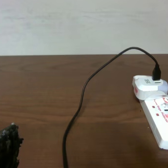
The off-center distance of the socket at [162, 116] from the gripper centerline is 12.6 cm to the right.
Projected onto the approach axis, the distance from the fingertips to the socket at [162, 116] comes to 17.0 cm.
